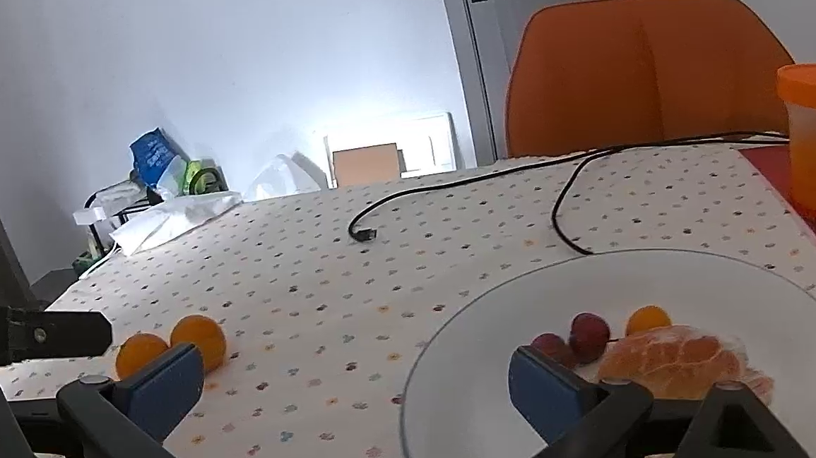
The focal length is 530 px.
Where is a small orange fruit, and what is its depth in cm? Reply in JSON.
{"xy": [215, 345], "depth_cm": 33.1}
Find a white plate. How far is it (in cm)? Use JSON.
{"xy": [462, 428], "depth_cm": 21.4}
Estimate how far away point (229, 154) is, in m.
2.046
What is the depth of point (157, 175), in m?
1.919
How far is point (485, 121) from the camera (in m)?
1.728
